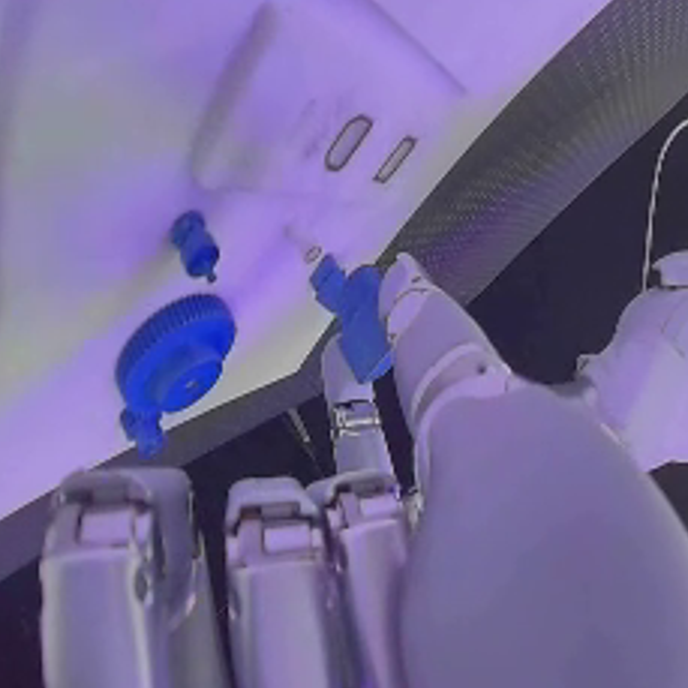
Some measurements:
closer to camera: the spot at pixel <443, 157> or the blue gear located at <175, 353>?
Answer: The blue gear located at <175, 353>.
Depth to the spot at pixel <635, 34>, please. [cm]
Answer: 22.4 centimetres.
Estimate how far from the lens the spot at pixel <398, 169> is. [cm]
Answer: 20.4 centimetres.
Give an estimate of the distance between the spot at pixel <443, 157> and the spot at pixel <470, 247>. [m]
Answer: 0.221 metres.
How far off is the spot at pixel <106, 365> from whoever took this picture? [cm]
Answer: 17.3 centimetres.
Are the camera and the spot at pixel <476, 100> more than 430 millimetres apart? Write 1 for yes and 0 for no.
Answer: 0
